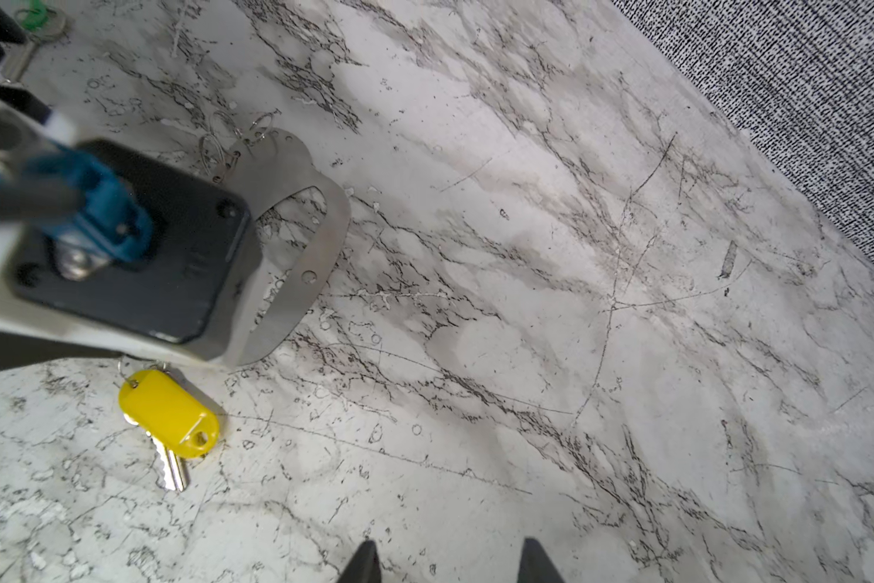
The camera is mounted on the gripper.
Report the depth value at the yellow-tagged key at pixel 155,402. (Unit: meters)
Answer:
0.182 m
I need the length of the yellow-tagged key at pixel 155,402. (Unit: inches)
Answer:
1.9 in
